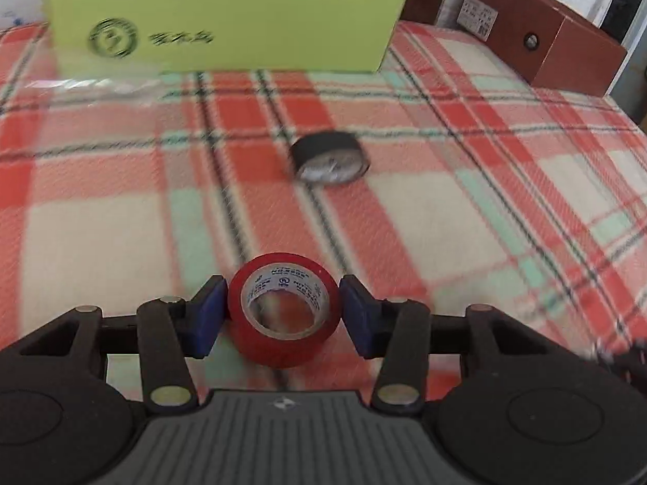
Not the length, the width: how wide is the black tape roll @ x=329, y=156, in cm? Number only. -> 4.4
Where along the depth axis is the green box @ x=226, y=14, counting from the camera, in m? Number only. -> 0.255
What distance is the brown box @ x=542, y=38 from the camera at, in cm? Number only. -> 38.0
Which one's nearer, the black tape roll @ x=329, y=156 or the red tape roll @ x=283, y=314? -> red tape roll
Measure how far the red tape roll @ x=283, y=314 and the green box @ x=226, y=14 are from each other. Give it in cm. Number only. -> 20.7
